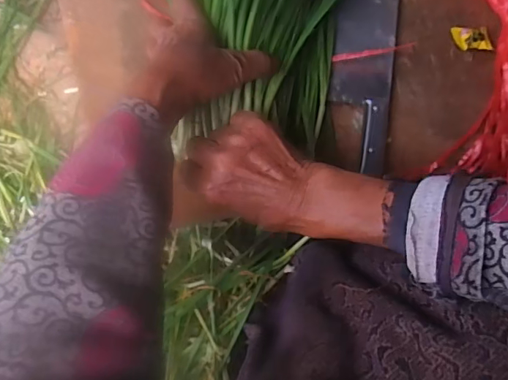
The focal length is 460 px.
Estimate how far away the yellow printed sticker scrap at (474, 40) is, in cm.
50.9
